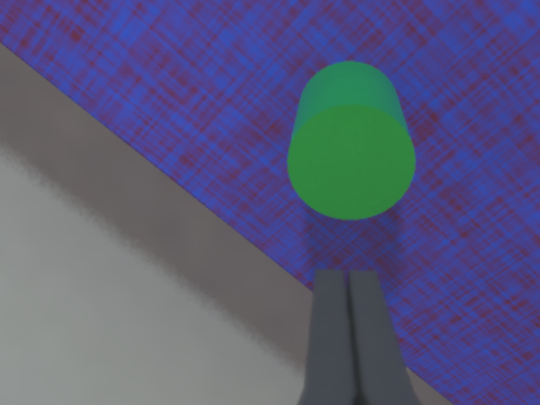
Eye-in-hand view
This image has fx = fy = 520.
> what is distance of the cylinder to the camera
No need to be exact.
about 144 mm
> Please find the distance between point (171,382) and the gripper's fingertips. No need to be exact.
about 271 mm
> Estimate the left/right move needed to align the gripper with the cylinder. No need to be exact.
6 mm to the right
